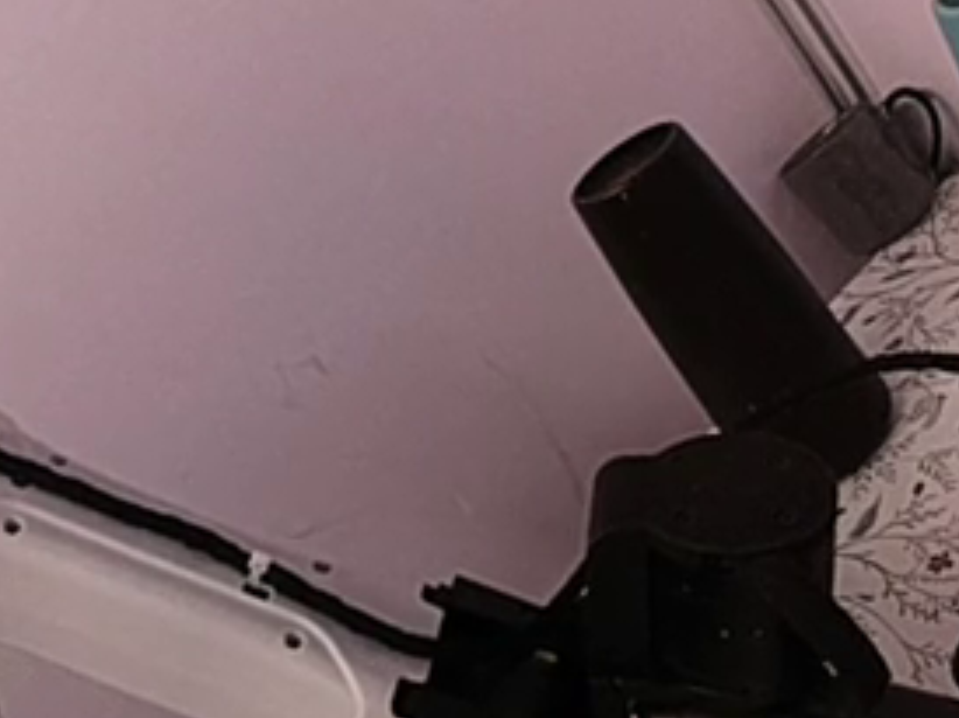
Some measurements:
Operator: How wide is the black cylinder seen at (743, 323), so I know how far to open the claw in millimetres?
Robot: 81 millimetres.
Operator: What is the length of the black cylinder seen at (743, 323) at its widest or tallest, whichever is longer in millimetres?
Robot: 219 millimetres.
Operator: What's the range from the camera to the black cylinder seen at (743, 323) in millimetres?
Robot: 623 millimetres.
